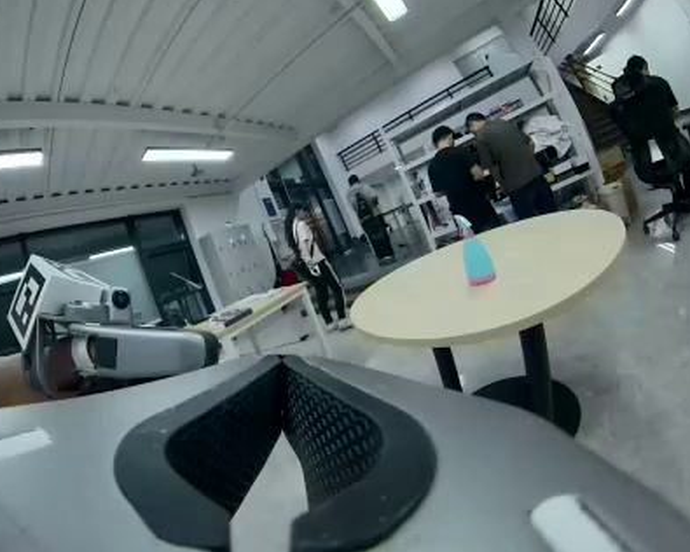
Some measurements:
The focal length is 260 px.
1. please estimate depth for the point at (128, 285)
10.5 ft, roughly.
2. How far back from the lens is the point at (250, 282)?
Looks like 14.3 ft.
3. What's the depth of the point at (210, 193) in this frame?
Estimated at 14.3 ft.
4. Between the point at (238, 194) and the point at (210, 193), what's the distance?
About 2.2 ft apart.
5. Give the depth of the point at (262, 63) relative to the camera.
It's 6.5 ft away.
